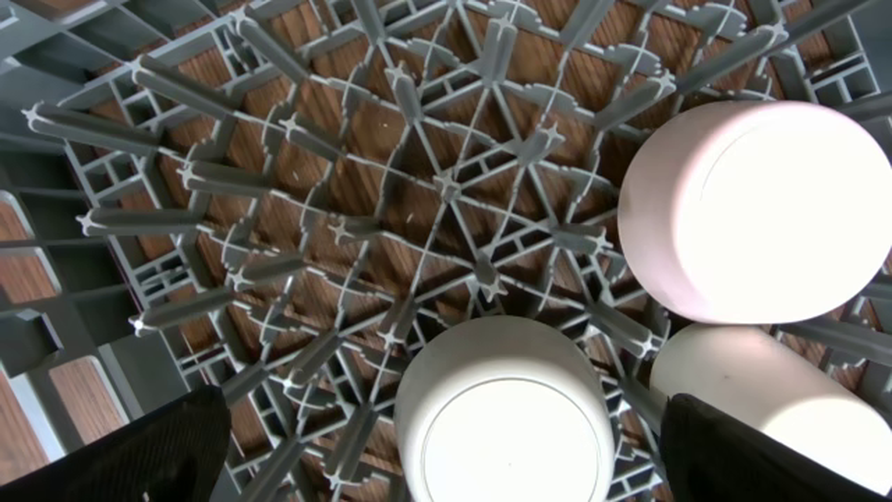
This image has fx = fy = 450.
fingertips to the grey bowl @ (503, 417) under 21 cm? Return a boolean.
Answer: true
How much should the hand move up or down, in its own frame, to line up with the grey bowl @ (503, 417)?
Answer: down: 8.4 cm
